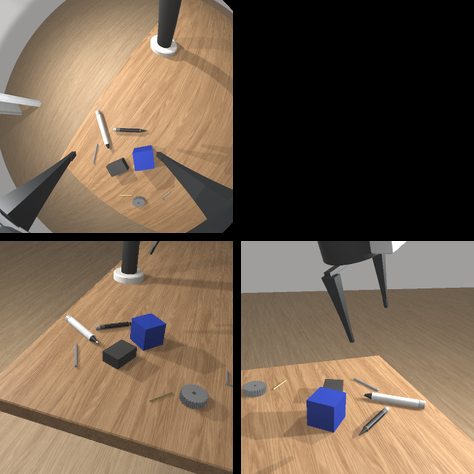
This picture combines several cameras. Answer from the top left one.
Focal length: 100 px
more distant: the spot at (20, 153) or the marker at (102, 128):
The spot at (20, 153).
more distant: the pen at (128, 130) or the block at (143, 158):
The pen.
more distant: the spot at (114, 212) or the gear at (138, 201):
The spot at (114, 212).
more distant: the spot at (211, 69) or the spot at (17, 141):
The spot at (17, 141).
